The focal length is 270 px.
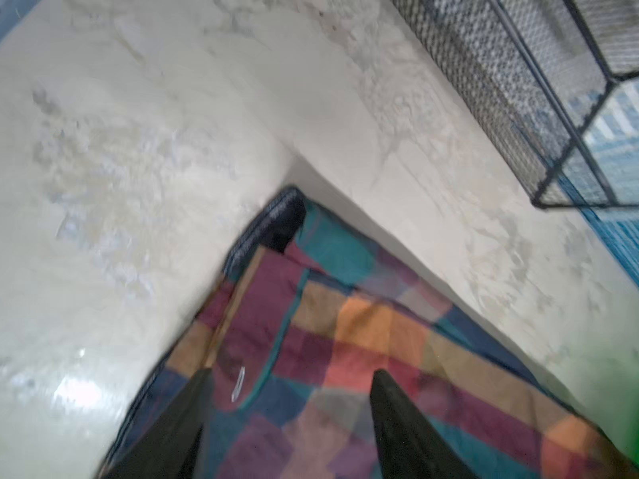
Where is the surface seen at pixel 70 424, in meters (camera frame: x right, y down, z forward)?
(-0.169, 0.118, 0.167)

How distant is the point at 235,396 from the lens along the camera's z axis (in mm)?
193

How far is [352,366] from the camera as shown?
226mm

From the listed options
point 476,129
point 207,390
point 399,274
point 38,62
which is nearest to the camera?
point 207,390

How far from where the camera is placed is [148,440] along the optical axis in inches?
2.31

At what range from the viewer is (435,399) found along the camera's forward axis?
0.267 meters

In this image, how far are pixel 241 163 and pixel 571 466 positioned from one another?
18.39 inches

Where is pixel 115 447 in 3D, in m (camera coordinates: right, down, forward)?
(-0.143, 0.137, 0.177)

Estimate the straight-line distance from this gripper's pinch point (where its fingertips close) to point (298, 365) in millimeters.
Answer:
123

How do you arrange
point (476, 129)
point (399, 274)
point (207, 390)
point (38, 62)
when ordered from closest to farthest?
1. point (207, 390)
2. point (38, 62)
3. point (399, 274)
4. point (476, 129)

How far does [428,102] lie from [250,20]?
17.8cm

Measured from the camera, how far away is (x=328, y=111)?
0.753ft

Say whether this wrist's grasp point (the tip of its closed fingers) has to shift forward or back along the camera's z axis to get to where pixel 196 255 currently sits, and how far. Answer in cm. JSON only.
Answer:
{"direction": "forward", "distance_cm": 9.9}

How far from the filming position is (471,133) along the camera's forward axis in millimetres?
294

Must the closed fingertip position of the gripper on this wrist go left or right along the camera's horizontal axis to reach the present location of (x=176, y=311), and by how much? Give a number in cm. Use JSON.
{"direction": "left", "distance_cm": 9.6}

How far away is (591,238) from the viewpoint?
38.2 centimetres

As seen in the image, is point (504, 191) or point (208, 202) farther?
point (504, 191)

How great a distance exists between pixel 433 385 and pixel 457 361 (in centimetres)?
3.4

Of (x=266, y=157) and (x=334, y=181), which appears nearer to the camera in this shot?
(x=266, y=157)

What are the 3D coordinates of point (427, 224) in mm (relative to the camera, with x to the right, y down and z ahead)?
(105, -15, 278)

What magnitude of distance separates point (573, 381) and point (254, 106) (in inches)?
19.23

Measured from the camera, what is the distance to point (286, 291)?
0.207 m

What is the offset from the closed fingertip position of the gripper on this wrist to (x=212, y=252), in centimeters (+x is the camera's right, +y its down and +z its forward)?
(-7.1, -3.9, 10.3)

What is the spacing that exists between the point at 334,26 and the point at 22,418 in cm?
35.5

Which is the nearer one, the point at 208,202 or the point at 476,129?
the point at 208,202

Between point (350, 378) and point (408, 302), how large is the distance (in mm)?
81

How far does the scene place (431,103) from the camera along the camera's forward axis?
0.895ft
